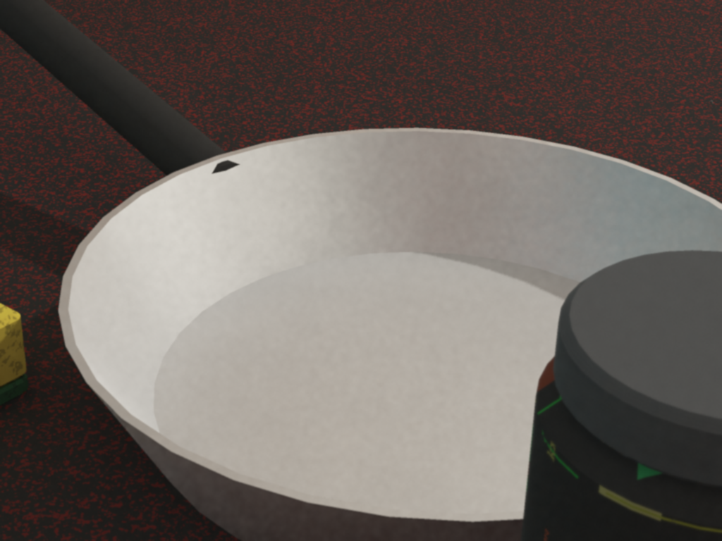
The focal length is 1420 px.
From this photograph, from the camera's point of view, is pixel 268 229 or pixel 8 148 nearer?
pixel 268 229

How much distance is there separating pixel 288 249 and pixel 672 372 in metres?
0.295

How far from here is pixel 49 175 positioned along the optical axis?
61.8 centimetres

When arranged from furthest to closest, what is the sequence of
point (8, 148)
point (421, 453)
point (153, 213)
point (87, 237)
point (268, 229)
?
point (8, 148) > point (268, 229) > point (153, 213) > point (87, 237) > point (421, 453)

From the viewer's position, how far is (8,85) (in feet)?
2.315

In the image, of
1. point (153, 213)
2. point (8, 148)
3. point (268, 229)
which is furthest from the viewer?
point (8, 148)

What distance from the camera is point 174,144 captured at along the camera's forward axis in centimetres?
54.1

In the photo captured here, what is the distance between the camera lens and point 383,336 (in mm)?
504

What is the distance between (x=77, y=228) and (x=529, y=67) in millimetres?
278

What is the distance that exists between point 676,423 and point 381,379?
0.233 metres

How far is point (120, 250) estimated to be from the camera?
48.7cm

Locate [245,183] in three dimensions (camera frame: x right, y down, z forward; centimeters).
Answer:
(-4.4, -3.3, 53.7)

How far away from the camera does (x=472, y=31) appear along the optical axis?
0.789m

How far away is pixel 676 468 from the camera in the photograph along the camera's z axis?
0.842ft

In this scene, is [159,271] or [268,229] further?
[268,229]

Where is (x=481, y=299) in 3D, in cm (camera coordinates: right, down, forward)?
(4.5, 1.1, 52.8)

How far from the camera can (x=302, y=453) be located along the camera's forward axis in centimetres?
44.3

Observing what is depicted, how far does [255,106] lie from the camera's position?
2.263 feet

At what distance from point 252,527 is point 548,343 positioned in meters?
0.152

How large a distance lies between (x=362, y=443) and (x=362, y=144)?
0.150 metres

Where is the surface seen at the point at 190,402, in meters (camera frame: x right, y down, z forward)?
(-0.056, 0.043, 0.465)

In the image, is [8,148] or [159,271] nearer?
[159,271]

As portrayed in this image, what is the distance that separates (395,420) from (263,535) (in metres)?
0.079
